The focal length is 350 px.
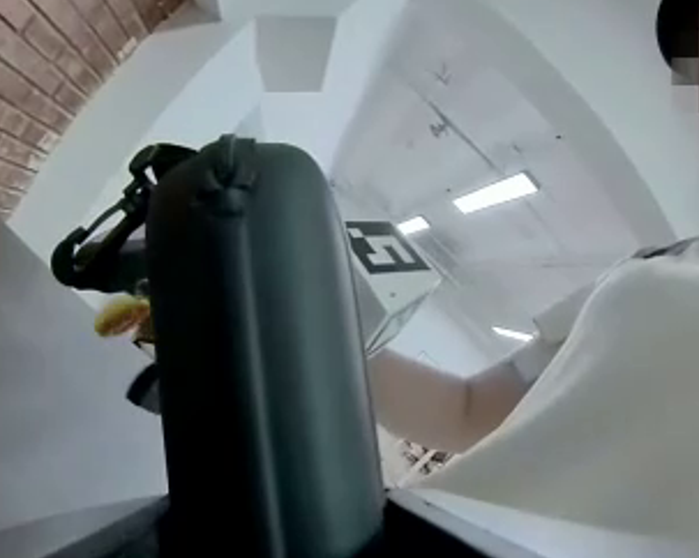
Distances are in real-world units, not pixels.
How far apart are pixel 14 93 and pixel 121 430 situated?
2.330ft

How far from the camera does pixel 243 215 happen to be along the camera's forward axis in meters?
0.087

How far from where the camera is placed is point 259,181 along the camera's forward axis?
0.305 feet

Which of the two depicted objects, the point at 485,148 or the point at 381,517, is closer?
the point at 381,517

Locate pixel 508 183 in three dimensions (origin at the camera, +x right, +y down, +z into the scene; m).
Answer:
(1.484, -0.900, 3.185)

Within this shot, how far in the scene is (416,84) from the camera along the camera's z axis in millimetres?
3007

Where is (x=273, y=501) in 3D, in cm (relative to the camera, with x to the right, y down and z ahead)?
(-1.7, 5.3, 7.1)

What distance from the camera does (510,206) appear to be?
3529mm

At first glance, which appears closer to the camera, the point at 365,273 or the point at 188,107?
the point at 365,273

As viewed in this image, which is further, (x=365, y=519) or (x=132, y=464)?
(x=132, y=464)

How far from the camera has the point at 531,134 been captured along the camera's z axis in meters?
2.629

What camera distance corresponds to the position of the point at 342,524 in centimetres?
7.6

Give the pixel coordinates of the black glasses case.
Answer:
(264, 413)

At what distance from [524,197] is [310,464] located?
145.83 inches

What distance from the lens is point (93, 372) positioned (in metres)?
0.361

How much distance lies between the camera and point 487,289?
5.024 metres

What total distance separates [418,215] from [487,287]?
4.661 ft

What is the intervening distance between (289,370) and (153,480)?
338 mm
